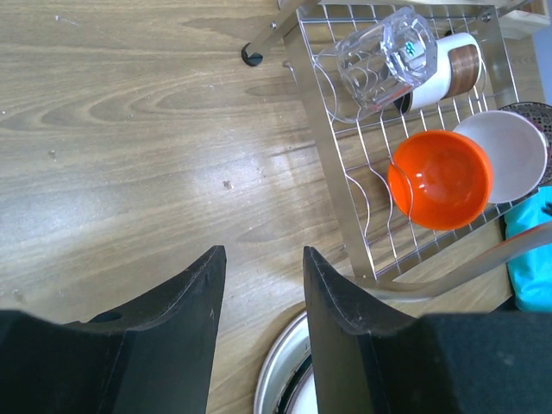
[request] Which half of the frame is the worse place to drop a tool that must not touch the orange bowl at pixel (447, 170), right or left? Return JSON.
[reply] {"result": "right"}
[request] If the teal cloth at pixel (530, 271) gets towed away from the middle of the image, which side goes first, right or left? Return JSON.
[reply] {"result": "right"}
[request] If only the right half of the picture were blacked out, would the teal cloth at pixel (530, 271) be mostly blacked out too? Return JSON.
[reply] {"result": "yes"}
